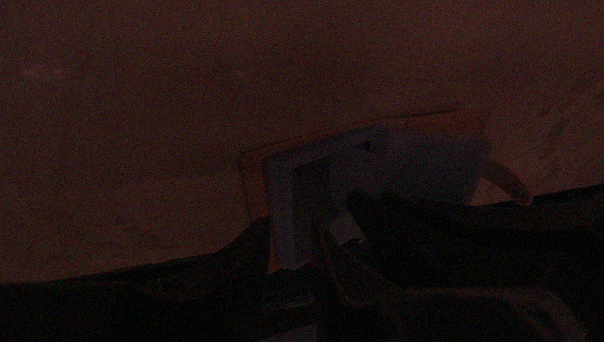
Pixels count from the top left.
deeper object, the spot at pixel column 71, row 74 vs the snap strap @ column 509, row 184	The snap strap @ column 509, row 184
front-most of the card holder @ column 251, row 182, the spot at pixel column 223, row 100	The spot at pixel column 223, row 100
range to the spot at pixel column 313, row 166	17.8 centimeters
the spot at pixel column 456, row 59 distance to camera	18.1 centimeters
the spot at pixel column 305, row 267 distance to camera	24.6 centimeters
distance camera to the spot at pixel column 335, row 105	16.7 centimeters
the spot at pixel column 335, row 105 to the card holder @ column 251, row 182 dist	6.3 centimeters
